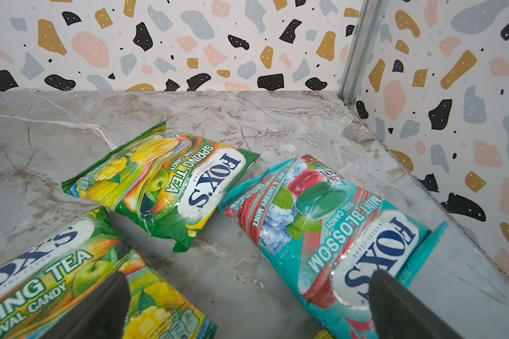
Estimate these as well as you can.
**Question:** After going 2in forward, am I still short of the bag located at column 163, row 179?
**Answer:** Yes.

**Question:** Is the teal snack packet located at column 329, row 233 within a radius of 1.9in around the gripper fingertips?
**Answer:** No.

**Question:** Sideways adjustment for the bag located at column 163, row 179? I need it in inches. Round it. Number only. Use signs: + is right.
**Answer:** -3

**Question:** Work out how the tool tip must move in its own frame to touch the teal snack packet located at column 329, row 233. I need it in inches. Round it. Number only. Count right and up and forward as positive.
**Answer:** [2, -2, 3]

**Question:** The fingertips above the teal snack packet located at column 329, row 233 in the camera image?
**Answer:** No.

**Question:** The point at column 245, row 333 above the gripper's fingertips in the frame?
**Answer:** No.

